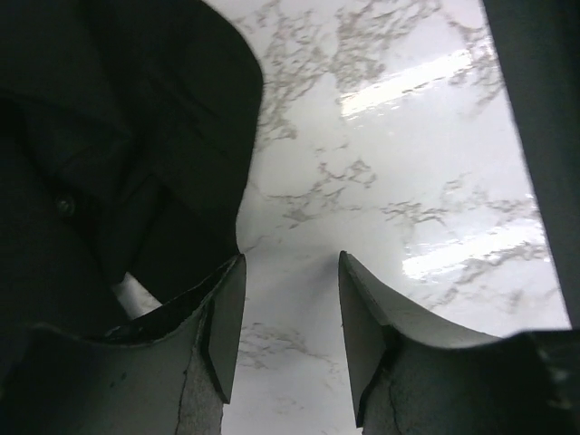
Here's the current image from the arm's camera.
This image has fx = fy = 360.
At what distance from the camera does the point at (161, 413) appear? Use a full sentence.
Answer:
The camera's distance to the point at (161, 413) comes out to 2.5 inches.
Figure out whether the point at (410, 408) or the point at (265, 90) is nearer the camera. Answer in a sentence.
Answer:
Checking the point at (265, 90) against the point at (410, 408), the one with less depth is the point at (410, 408).
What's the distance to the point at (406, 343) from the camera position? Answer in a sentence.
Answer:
By my estimate, the point at (406, 343) is 2.3 inches from the camera.
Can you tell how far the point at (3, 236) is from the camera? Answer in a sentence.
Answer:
The z-distance from the camera to the point at (3, 236) is 5.2 inches.
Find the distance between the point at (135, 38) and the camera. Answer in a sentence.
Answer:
Looking through the camera, the point at (135, 38) is about 5.6 inches away.
